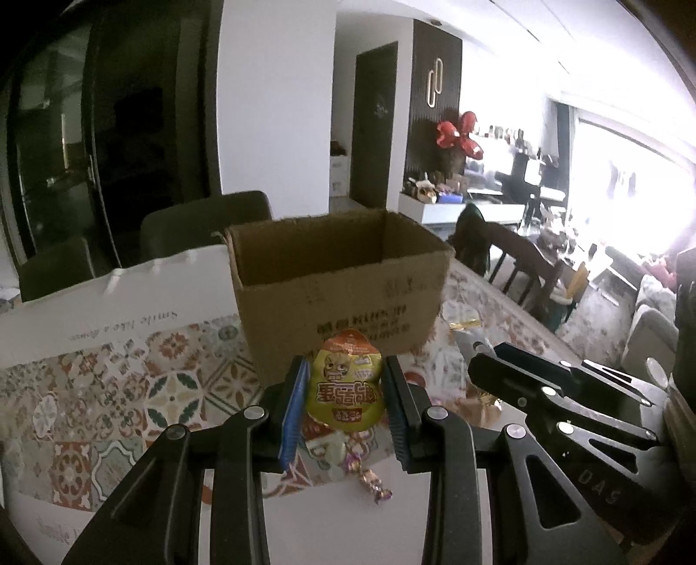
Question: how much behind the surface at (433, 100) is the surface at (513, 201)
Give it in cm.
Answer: 96

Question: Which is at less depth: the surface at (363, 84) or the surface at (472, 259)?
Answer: surface at (472, 259)

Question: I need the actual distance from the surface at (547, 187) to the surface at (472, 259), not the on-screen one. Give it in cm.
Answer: 361

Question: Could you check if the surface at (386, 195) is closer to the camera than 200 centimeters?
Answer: no

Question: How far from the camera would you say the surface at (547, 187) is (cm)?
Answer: 283

